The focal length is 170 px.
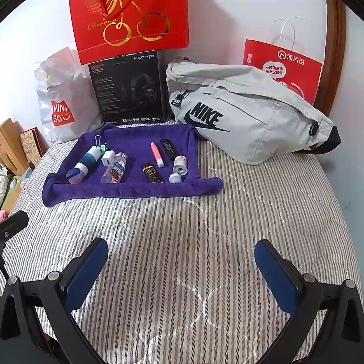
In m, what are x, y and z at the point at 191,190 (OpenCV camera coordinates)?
(0.017, 0.015, 0.303)

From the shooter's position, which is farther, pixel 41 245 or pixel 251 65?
pixel 251 65

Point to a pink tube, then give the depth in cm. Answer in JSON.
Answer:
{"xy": [157, 154], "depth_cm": 38.6}

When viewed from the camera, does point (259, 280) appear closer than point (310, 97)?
Yes

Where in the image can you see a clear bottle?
(115, 171)

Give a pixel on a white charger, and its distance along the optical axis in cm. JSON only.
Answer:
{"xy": [108, 157], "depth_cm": 37.3}

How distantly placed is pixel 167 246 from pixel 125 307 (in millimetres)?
123

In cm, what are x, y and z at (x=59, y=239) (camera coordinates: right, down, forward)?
(-24.8, 11.3, 26.6)

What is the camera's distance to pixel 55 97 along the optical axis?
0.337m

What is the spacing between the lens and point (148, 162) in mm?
378

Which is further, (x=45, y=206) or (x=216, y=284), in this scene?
(x=45, y=206)

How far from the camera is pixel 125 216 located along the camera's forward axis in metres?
0.304

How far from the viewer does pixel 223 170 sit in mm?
374

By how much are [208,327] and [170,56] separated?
0.646m

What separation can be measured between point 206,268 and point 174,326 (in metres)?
0.103

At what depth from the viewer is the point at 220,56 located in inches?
16.54

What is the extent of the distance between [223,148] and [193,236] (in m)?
0.225

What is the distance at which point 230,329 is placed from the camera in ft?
0.550

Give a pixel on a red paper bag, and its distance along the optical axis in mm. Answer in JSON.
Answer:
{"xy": [282, 70], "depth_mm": 337}

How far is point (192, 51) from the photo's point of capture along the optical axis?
41.4 centimetres

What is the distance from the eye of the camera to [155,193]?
12.41 inches

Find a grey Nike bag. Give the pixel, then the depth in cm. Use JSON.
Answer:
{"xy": [248, 112], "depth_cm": 30.8}

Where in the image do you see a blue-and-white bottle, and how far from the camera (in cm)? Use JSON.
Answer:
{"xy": [86, 163], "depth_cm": 36.3}
